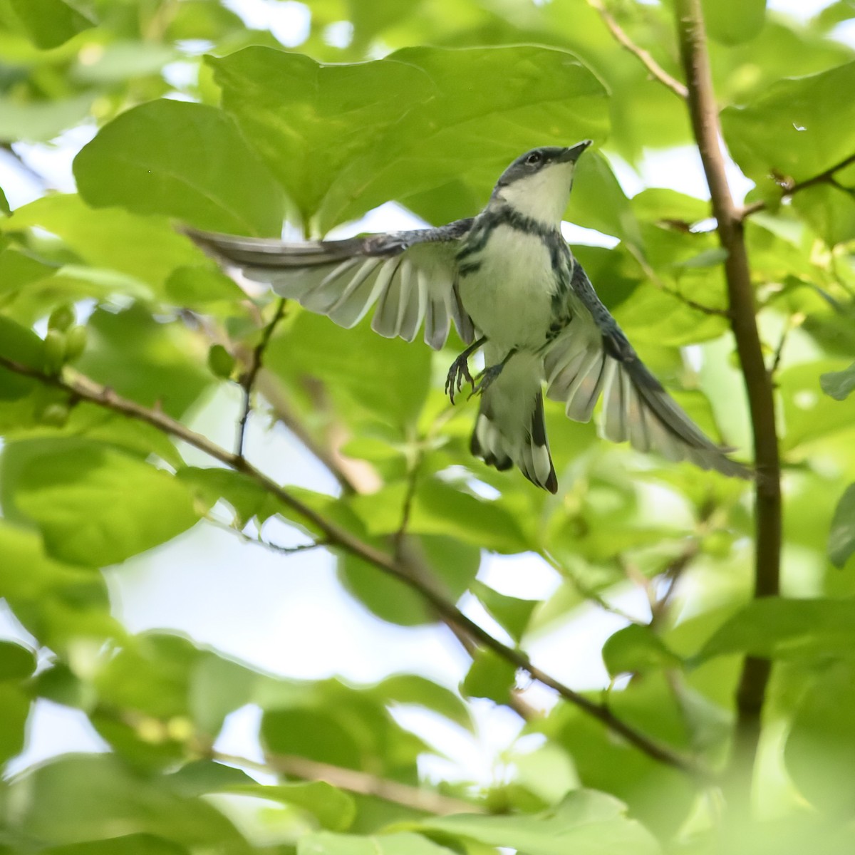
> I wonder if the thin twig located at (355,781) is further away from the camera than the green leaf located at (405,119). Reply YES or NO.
YES.
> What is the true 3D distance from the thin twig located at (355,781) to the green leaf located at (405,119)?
24.0 centimeters.
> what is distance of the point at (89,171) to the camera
49.9 centimeters.
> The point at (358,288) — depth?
52.9 centimeters.
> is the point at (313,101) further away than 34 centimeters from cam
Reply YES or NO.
YES.
